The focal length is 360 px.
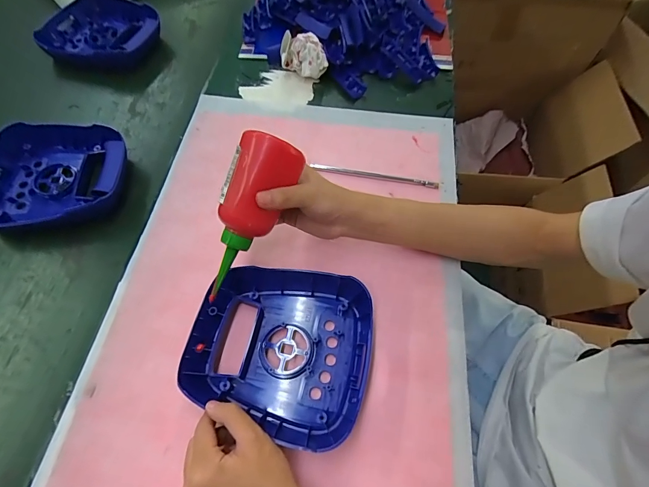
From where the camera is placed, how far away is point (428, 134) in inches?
21.60

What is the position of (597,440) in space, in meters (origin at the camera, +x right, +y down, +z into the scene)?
(0.305, 0.220, 0.402)

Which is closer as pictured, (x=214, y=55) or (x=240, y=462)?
(x=240, y=462)

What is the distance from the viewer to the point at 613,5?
3.434 feet

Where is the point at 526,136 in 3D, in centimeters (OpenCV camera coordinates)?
(73.0, -38.6, 129.5)

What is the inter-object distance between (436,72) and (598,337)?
726mm

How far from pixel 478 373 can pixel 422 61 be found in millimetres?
520

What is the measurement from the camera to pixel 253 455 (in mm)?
293

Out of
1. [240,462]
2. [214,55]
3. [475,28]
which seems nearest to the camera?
[240,462]

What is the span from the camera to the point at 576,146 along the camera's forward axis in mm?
1305

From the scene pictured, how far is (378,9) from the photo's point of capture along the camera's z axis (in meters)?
0.638

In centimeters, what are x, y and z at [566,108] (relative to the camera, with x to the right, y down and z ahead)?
(84.8, -47.2, 125.7)

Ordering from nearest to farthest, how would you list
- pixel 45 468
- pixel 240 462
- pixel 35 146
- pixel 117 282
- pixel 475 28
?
1. pixel 240 462
2. pixel 45 468
3. pixel 117 282
4. pixel 35 146
5. pixel 475 28

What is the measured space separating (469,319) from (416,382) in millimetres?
201

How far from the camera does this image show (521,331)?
1.735 ft

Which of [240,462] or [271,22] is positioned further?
[271,22]

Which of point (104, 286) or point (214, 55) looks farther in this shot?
point (214, 55)

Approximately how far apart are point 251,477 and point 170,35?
2.358 ft

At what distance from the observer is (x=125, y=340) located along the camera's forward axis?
0.387 m

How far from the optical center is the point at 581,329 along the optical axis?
2.848 feet

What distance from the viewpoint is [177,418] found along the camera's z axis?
1.167 feet

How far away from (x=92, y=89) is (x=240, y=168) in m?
0.461

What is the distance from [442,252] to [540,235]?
106 mm
